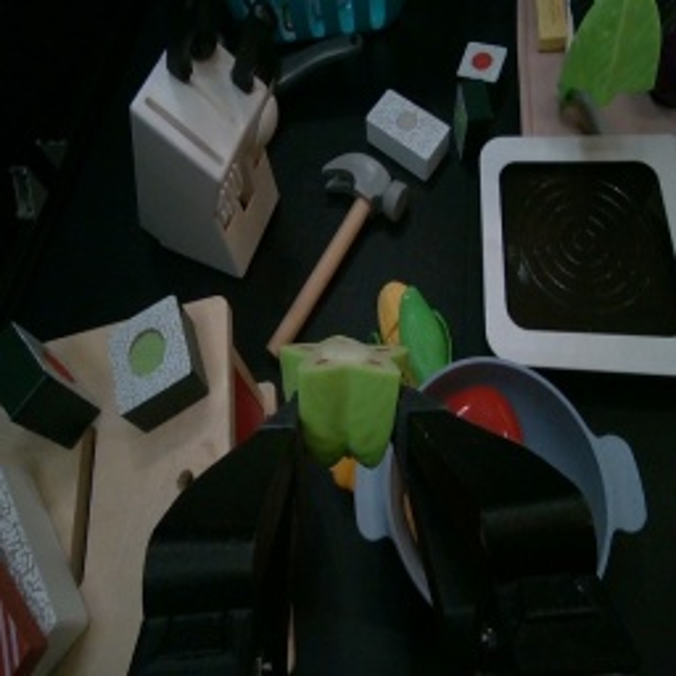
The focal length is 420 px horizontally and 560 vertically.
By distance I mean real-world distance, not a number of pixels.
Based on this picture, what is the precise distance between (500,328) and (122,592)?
236 millimetres

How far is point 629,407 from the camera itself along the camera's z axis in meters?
0.27

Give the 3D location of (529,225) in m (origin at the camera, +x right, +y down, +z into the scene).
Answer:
(0.134, -0.061, 0.292)

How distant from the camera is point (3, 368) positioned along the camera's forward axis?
18.0 cm

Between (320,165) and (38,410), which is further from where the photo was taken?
(320,165)

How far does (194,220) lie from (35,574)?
20.4cm

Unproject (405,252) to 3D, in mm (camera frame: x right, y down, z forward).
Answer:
(53, -54, 335)

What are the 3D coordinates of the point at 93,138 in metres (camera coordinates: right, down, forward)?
(-0.261, -0.162, 0.435)

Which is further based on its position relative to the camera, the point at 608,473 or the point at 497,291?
the point at 497,291

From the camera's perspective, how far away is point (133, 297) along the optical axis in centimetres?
36.3

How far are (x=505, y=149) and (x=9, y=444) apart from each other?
13.58 inches

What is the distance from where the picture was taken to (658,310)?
0.842 ft

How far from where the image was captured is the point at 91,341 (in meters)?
0.22

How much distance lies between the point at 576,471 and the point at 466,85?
0.24 meters

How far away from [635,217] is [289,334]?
249 millimetres

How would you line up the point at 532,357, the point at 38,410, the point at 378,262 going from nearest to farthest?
1. the point at 38,410
2. the point at 532,357
3. the point at 378,262

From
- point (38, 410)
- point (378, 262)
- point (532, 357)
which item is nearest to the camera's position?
point (38, 410)

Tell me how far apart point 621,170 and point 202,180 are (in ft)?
0.96

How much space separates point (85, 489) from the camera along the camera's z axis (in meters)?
0.20

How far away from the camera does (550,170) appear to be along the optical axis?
30.4cm

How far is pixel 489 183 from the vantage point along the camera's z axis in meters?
0.31

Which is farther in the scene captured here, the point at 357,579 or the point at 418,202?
the point at 418,202

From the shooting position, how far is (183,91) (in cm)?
25.8
